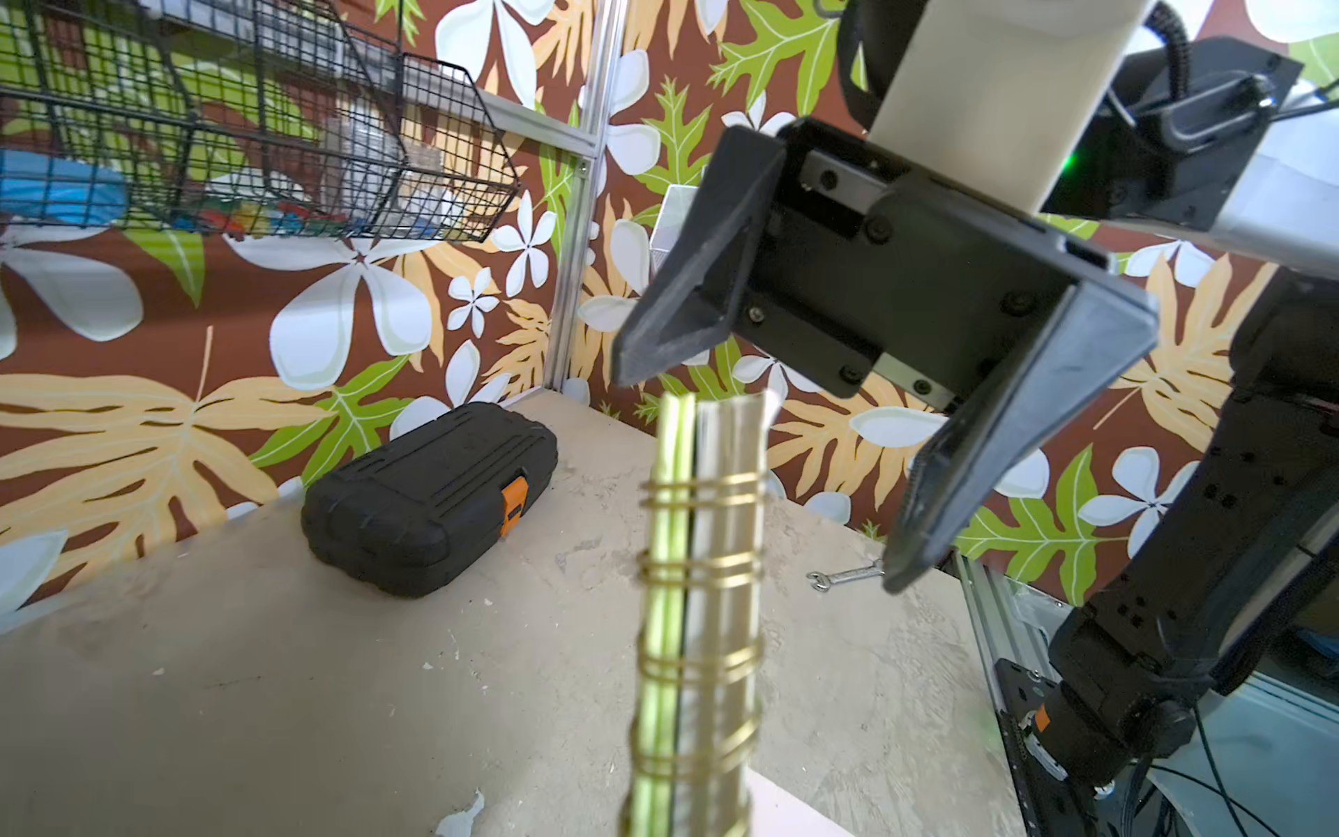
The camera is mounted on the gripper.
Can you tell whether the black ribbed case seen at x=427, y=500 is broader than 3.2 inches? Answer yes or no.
Yes.
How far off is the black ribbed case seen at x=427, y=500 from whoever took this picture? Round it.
Approximately 0.40 metres.
